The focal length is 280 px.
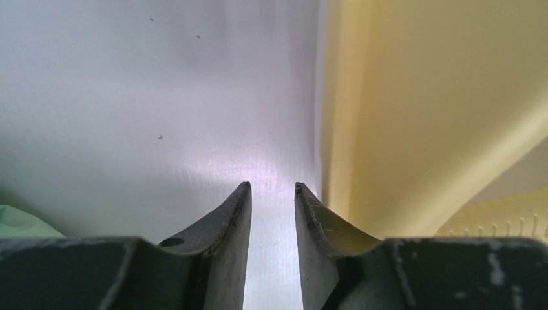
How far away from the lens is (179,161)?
0.194 m

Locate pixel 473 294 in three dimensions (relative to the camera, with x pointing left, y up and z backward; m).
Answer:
(-0.022, -0.015, -0.030)

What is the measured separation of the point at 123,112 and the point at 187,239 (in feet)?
0.417

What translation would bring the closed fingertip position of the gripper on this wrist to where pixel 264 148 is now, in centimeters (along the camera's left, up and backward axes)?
(0.6, 2.4, -5.6)

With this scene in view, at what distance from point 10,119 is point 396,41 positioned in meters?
0.239

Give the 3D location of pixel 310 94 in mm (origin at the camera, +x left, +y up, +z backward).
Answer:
(-25, 43, -194)

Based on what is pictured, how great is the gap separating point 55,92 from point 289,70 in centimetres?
13.8

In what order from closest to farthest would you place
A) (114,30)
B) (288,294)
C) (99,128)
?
(114,30) < (99,128) < (288,294)

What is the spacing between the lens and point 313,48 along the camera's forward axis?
18.0 cm

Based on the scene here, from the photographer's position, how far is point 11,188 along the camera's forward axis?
17.4cm

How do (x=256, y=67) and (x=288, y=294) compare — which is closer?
(x=256, y=67)

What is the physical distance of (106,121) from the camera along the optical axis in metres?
0.169

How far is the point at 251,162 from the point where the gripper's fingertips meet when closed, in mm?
63

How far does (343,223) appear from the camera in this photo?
0.090 metres

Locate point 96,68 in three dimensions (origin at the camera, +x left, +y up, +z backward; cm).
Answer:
(10.1, 5.0, -15.5)

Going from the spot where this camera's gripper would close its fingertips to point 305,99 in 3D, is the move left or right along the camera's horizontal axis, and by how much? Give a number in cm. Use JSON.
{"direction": "right", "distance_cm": 2.3}

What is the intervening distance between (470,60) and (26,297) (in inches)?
10.07

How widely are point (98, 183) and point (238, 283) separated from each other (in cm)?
14.4

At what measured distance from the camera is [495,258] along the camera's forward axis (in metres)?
0.032

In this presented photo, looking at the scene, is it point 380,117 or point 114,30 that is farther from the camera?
point 380,117

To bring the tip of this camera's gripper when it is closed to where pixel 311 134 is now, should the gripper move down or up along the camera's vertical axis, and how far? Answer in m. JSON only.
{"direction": "up", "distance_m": 0.034}

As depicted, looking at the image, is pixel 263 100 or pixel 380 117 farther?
pixel 380 117

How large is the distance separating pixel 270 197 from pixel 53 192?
0.151 metres

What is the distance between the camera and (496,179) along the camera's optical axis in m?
0.225

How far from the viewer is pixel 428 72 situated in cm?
20.1

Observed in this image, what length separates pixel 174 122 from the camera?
18.0cm

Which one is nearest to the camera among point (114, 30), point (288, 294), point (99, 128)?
point (114, 30)
